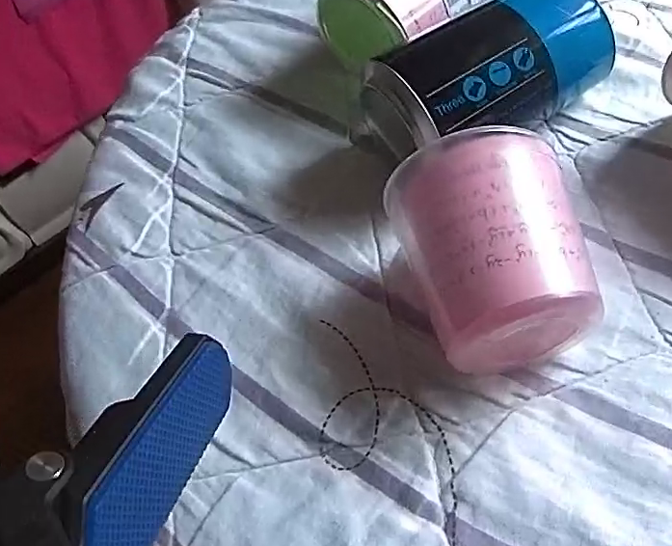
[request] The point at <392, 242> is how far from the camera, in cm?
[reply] ~25.2 cm
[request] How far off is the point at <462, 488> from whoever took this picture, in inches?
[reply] ~7.5 in
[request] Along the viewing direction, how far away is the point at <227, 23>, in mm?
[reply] ~378 mm
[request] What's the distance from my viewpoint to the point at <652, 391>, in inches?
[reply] ~7.4 in
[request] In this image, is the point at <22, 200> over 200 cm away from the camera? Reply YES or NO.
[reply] NO
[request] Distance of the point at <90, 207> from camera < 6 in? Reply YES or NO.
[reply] NO
